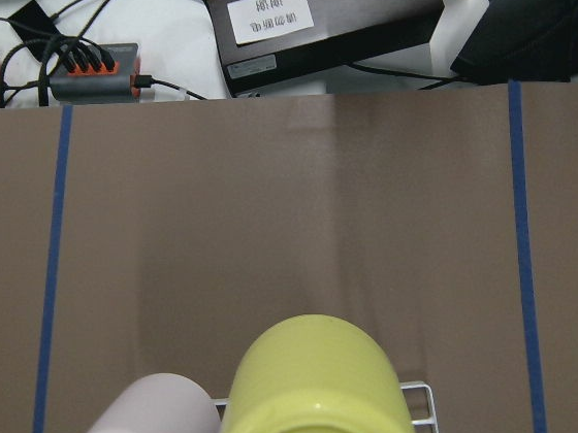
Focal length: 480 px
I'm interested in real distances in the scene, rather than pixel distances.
What distance separates pixel <542, 163> from pixel <508, 117>? 4.8 centimeters
I'd like the distance from the camera to pixel <71, 25>. 56.1 centimeters
From this vantage point, how far off is pixel <542, 163>? 40.0 centimeters
Camera-to-pixel <506, 234> range? 39.3 centimeters
Please give distance of pixel <506, 234> from pixel <502, 326>. 7.3 centimeters
For this image, determine the depth of pixel <502, 326>. 38.2 centimeters
Depth estimate for pixel <508, 117>, please. 40.8 centimeters
